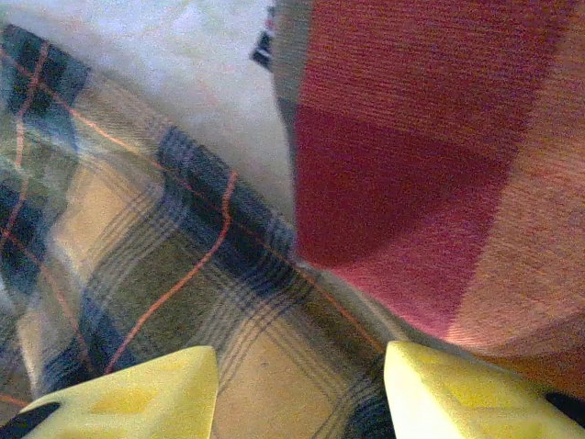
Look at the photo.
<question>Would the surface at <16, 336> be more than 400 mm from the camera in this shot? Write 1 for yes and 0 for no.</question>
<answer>0</answer>
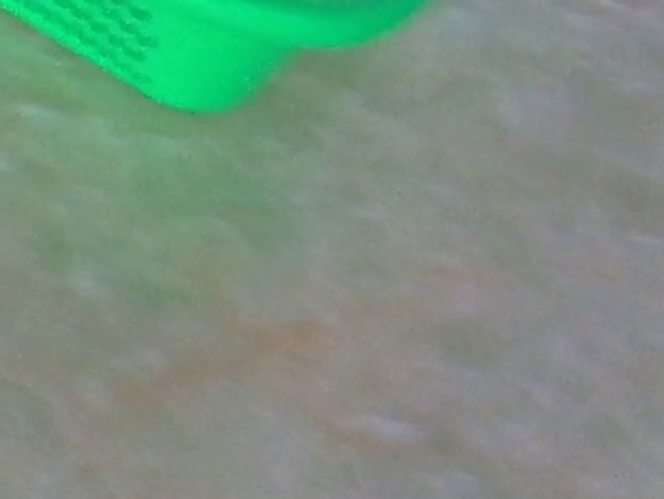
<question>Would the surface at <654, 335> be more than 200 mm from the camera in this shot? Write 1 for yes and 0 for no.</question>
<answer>1</answer>
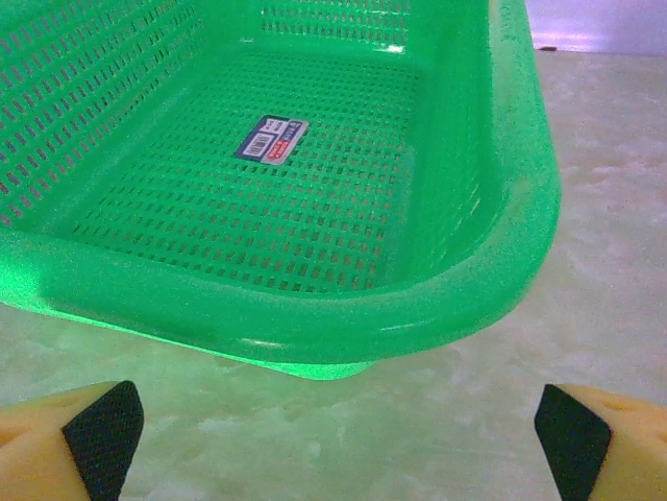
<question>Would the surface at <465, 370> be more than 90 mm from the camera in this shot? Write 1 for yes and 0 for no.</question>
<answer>1</answer>
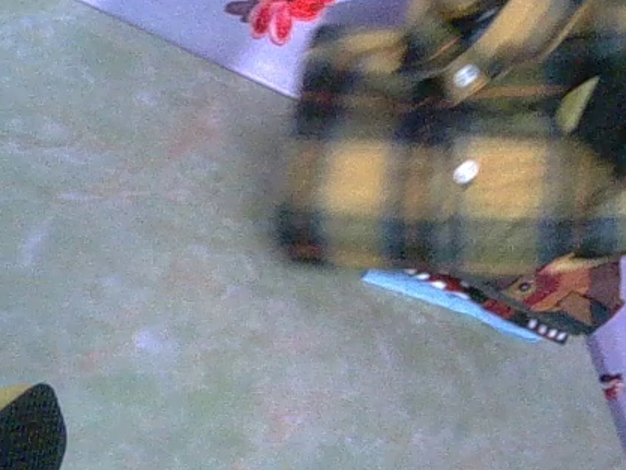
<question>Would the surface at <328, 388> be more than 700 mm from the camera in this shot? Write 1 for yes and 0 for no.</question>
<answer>0</answer>
